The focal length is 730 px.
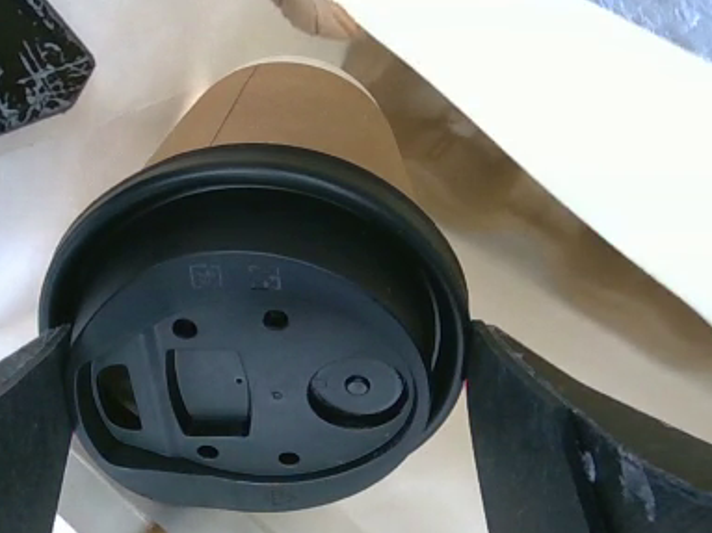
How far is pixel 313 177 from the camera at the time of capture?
0.419 feet

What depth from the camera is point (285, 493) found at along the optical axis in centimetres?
15.1

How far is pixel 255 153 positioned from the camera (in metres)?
0.129

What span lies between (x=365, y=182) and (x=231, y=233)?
0.026 meters

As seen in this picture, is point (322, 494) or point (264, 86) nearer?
point (322, 494)

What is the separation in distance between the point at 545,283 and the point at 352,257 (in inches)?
8.32

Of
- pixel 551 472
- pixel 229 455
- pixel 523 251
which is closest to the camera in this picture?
pixel 551 472

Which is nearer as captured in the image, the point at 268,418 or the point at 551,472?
the point at 551,472

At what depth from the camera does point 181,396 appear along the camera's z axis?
0.141 meters

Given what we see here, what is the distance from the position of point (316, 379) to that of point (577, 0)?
25.1cm

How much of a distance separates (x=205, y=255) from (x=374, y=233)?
3.1cm

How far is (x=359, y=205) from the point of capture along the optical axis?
0.129 m

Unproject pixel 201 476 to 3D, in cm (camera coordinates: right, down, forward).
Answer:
(-3.2, 4.3, 14.8)

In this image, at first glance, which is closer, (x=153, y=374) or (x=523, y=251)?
(x=153, y=374)

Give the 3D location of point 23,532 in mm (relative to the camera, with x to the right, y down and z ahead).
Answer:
(-51, 41, 107)

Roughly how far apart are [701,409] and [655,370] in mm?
24

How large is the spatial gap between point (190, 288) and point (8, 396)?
0.035 meters

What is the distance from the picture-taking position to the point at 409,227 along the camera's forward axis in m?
0.132

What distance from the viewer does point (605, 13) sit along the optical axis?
12.62 inches

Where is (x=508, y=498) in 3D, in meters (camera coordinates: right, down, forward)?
(0.024, 0.038, 0.122)

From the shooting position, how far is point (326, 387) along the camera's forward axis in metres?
0.137

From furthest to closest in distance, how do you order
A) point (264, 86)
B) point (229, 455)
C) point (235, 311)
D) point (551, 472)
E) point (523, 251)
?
point (523, 251) > point (264, 86) > point (229, 455) > point (235, 311) > point (551, 472)

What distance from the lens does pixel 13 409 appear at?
103 millimetres
